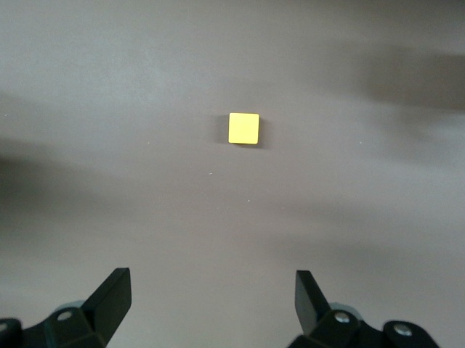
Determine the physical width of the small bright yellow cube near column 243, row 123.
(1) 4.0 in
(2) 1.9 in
(2) 1.9 in
